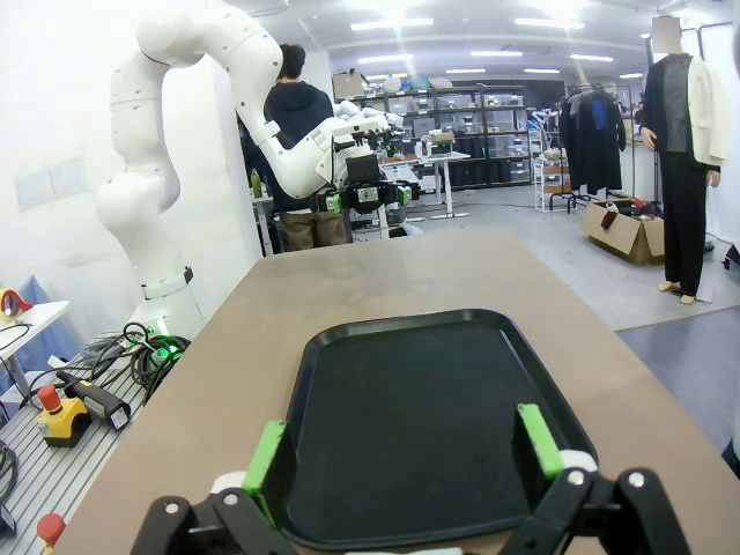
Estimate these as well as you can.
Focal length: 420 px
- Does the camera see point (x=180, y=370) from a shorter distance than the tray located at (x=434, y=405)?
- no
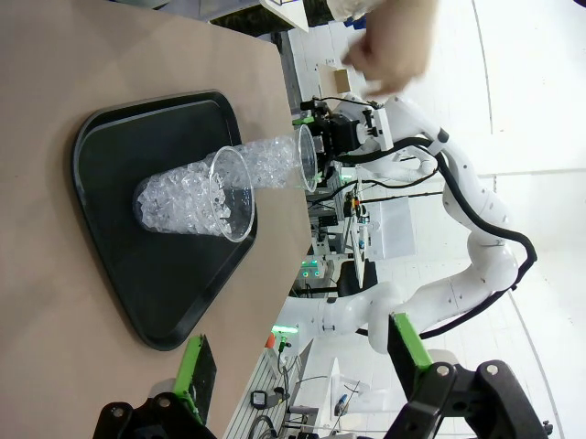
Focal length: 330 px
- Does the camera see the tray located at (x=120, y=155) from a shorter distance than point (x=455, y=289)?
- yes
